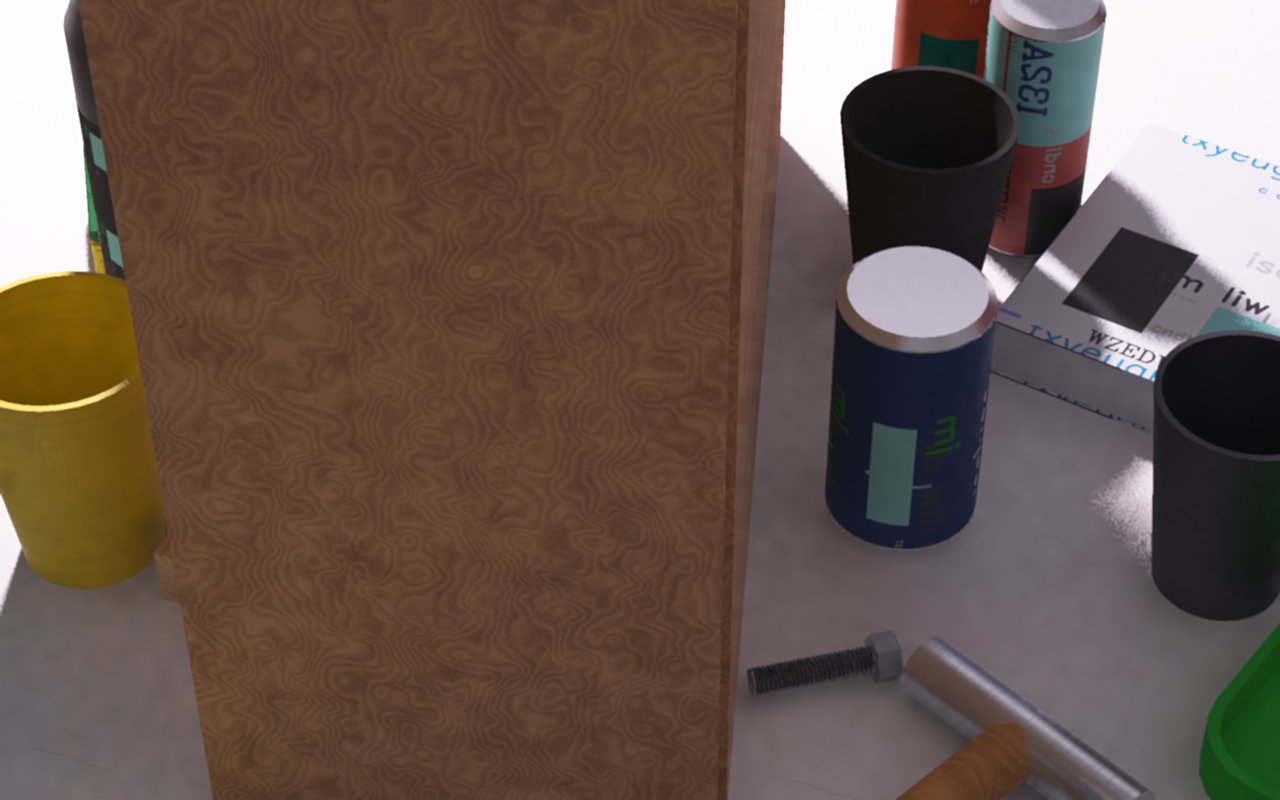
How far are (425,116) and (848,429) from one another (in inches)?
14.07

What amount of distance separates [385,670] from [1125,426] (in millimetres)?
397

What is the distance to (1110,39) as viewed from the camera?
146.2 cm

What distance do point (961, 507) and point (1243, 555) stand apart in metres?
0.12

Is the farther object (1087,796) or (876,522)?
(876,522)

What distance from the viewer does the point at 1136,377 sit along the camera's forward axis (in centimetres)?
122.0

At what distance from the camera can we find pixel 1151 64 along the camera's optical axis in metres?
1.45

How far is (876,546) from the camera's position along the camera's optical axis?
117.5cm

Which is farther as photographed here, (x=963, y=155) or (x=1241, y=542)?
(x=963, y=155)

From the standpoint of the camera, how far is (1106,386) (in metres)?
1.23

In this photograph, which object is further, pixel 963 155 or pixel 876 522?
pixel 963 155

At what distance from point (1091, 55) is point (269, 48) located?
1.753 feet

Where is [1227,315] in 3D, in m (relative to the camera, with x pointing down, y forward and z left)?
(-0.039, 1.246, -0.268)

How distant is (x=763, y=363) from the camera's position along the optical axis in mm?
1269

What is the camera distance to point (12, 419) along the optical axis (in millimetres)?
1083

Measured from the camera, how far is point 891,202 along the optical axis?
1228 millimetres

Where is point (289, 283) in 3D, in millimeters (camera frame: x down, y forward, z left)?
(-38, 887, 114)
